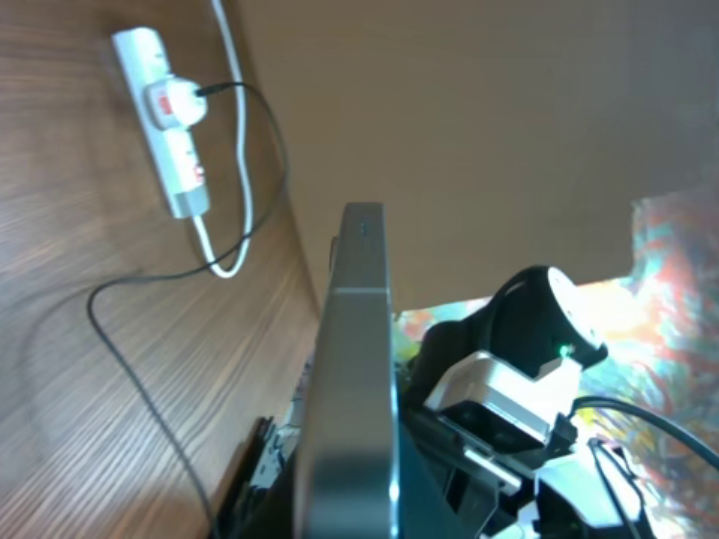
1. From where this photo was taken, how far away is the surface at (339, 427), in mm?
63 millimeters
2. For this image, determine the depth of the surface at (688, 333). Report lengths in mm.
2367 millimeters
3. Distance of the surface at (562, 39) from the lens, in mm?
791 millimeters
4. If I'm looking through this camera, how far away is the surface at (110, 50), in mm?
485 millimeters
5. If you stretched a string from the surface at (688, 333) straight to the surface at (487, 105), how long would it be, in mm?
2156 millimeters
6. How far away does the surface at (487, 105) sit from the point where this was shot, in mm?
845 millimeters
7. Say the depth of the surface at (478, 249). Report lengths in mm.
944 millimeters
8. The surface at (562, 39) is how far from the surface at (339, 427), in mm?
896 millimeters
